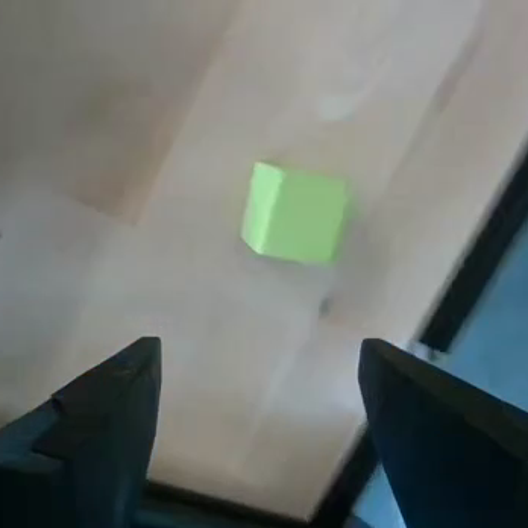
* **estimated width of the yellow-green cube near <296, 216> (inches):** 1.5
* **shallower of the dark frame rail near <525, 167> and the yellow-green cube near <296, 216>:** yellow-green cube
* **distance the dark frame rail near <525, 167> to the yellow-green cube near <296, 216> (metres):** 0.123
